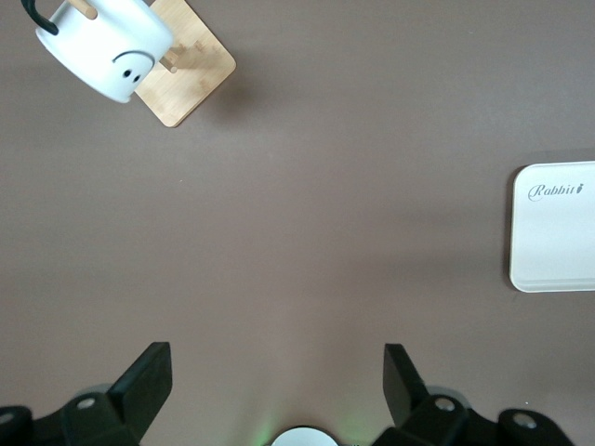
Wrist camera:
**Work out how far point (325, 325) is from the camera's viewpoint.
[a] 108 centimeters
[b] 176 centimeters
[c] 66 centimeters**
[c]

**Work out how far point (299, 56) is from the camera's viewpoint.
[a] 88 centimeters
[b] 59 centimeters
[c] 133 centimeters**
[b]

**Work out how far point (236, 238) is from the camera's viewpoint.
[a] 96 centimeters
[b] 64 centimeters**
[b]

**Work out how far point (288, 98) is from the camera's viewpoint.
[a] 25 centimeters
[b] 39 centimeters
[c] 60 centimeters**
[c]

